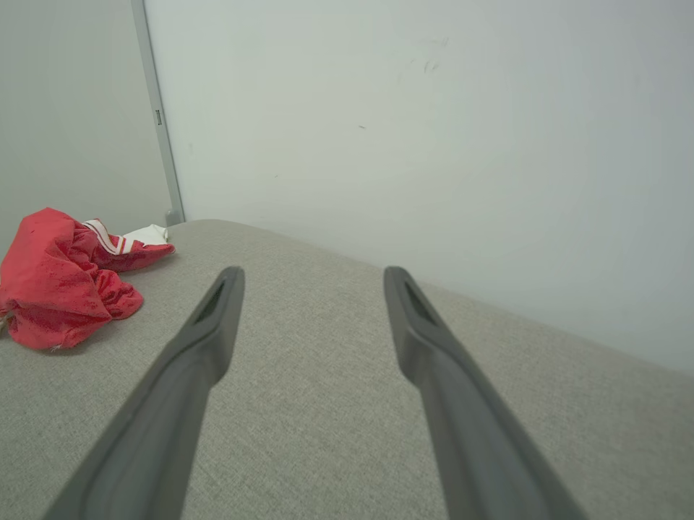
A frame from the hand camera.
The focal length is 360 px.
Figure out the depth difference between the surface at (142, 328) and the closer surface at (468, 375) 26.5 cm
